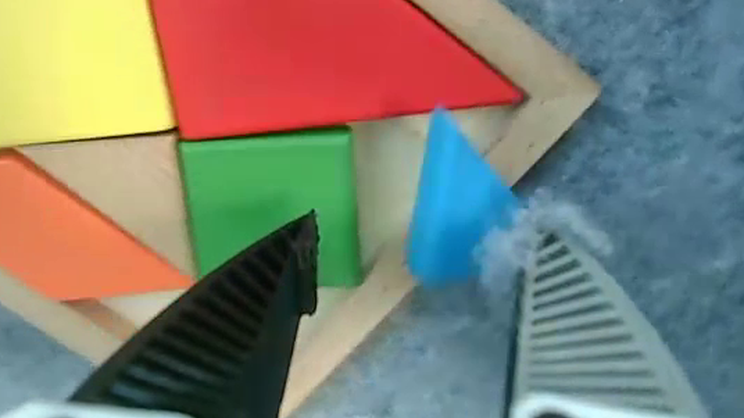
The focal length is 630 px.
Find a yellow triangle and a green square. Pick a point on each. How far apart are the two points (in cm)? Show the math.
Yellow triangle: at (43, 17), depth ≈ 12.4 cm
Green square: at (265, 190), depth ≈ 13.3 cm
Difference across the image ≈ 5.5 cm
Depth difference = 13.3 − 12.4 = 0.9 cm
Straight-line distance = √(difference across the image² + depth difference²) = √(5.5² + 0.9²) = 5.6 cm
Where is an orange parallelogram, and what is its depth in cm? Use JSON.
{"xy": [14, 225], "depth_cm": 14.1}
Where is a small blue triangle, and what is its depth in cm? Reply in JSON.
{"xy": [453, 196], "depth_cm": 11.3}
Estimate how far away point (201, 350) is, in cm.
9.3
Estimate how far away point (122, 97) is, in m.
0.128
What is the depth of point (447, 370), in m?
0.154
